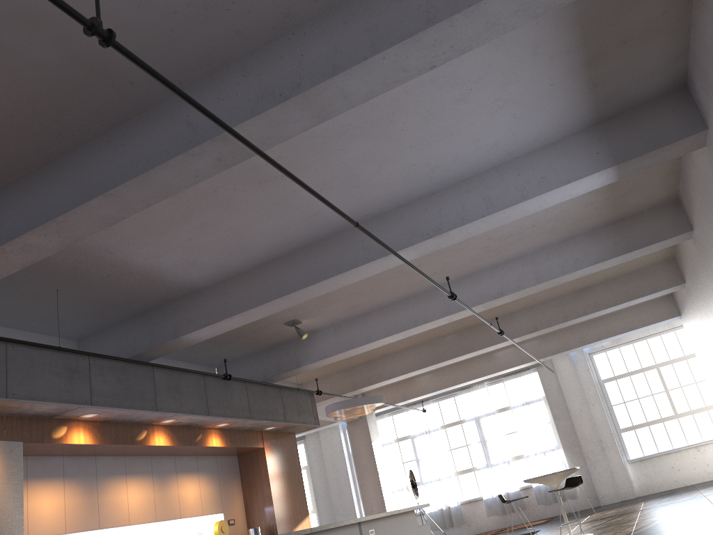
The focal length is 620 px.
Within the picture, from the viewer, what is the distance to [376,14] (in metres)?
3.89

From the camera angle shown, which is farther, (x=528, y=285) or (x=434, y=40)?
(x=528, y=285)

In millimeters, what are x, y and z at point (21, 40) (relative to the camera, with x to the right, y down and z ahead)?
(-2186, -1455, 3726)

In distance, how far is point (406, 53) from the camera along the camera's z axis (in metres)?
3.86

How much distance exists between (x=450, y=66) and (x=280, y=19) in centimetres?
145

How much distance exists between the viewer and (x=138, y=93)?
14.3ft

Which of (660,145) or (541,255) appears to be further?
(541,255)

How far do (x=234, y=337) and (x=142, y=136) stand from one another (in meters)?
5.48

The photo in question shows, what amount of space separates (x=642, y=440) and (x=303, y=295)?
12.0 meters

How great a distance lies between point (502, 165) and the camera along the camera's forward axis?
644 cm

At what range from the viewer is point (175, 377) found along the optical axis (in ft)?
27.0

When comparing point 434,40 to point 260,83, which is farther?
point 260,83

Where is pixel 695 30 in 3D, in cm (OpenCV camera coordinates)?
(253, -203, 500)

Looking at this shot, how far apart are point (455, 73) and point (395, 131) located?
795 millimetres

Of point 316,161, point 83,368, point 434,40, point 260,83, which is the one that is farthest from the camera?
point 83,368

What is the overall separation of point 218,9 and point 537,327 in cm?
914

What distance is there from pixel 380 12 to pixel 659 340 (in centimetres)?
1467

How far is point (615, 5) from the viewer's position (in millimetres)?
4623

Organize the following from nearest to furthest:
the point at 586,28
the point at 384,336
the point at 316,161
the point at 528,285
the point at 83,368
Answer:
the point at 586,28, the point at 316,161, the point at 83,368, the point at 528,285, the point at 384,336

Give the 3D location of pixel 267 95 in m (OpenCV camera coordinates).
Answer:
(-0.77, -1.23, 4.09)

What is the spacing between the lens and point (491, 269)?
9.29m

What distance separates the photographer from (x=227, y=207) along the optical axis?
237 inches

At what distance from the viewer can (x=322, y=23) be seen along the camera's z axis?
13.3 feet
